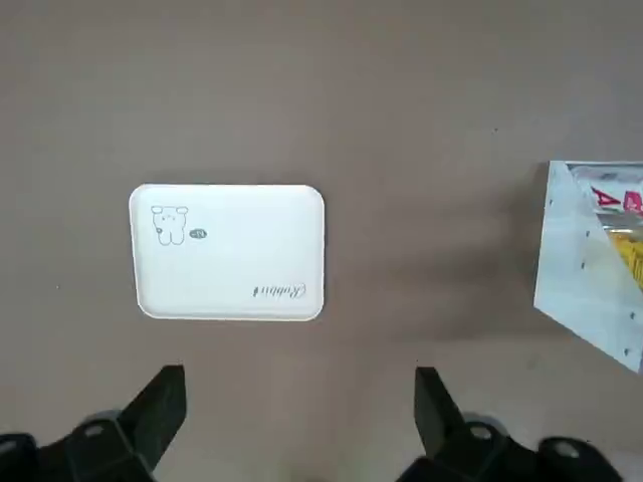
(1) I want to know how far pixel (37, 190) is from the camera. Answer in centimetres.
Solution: 62 cm.
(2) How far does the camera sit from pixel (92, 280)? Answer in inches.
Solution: 25 in.
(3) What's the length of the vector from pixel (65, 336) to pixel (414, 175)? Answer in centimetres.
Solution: 64 cm.
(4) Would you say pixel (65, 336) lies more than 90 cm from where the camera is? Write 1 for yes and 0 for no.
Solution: 0
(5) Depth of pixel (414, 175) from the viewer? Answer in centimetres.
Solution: 60 cm.
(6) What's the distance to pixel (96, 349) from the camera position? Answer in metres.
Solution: 0.67 m.
